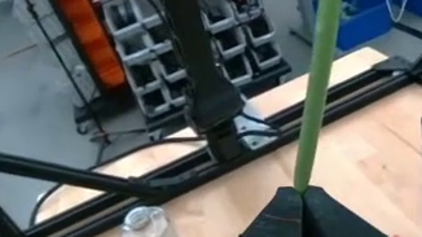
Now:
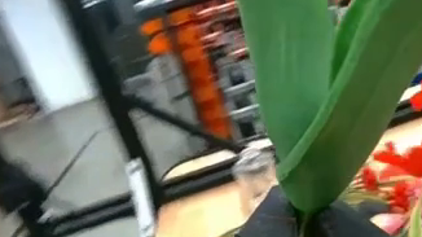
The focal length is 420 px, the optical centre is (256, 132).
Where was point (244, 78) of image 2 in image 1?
[134, 17]
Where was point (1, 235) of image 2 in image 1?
out of view
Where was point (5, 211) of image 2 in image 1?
out of view
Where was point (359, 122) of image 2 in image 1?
moved
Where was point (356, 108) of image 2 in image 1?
moved
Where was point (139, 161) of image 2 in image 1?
out of view
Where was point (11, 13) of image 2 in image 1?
out of view
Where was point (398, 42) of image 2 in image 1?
moved
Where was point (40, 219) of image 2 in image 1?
out of view
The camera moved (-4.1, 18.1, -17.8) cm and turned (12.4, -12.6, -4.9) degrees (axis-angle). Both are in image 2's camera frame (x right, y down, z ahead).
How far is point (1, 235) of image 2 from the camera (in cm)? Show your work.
In image 1: out of view, so can't triangulate
Depth ≈ 301.9 cm
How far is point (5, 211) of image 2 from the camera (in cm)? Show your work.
In image 1: out of view, so can't triangulate
Depth ≈ 78.0 cm
